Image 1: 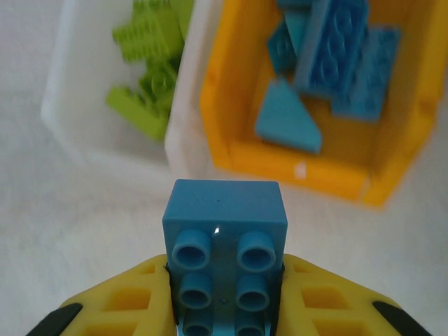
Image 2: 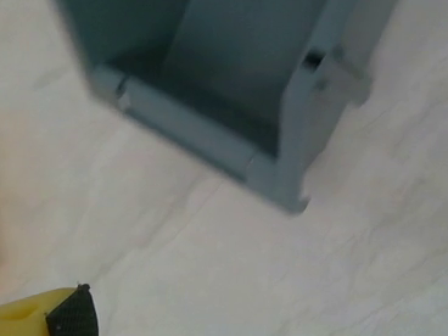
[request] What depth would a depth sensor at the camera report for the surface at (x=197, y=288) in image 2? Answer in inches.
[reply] 13.1 inches
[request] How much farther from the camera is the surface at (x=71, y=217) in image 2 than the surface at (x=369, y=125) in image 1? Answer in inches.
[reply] 7.0 inches
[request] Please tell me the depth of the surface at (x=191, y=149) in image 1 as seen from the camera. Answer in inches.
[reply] 7.4 inches
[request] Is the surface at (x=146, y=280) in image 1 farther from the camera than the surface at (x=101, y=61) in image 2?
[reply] no
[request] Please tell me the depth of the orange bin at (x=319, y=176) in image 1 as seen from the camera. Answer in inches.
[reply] 7.1 inches
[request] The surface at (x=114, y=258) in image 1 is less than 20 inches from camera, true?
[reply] yes
